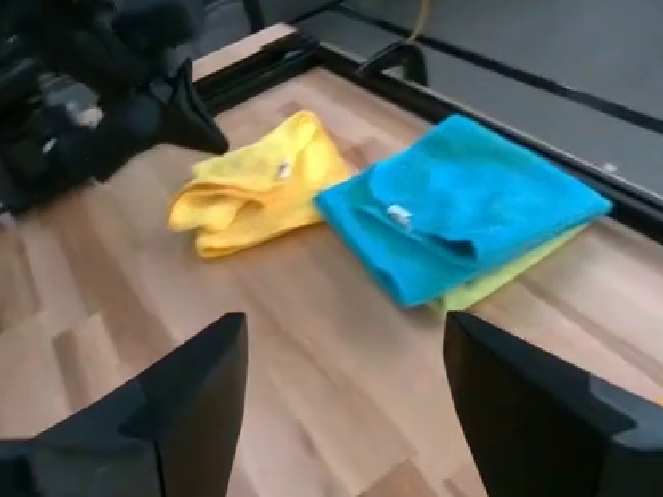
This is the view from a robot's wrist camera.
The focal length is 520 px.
(1) Say whether the arm needs to shift left or right to align with the teal towel at <462, 202>.
Solution: I'd say right.
(2) Tell the distance of the fingers tips to the lime green towel at <521, 267>. (Unit: inches)
Solution: 11.9 inches, roughly.
(3) Checking: how far is the teal towel at <462, 202> from my camera right now? (Unit: inches)
Solution: About 15.4 inches from the camera.
